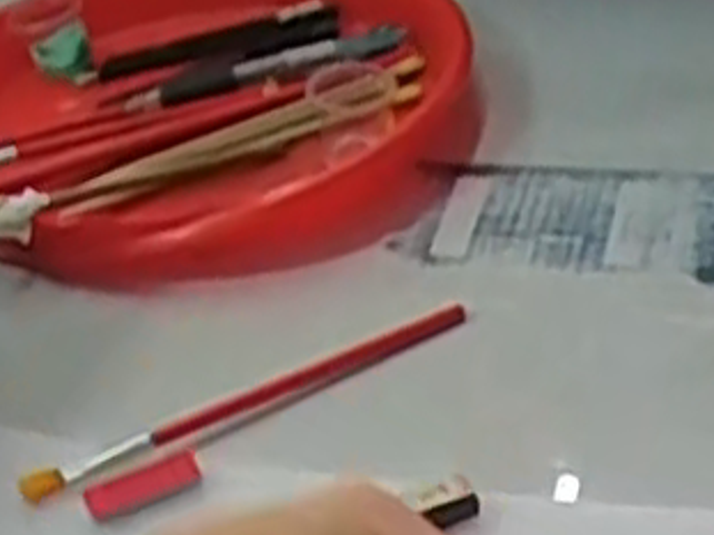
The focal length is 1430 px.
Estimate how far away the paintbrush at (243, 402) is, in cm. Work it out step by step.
Opposite edges: (20, 495), (465, 310)
Actual size across the line of sight ≈ 16.8 cm
Apparent size = √((465 - 20)² + (495 - 310)²) = 482 px
Depth = focal length · actual size / apparent size = 1430 · 16.8 / 482 = 49.8 cm
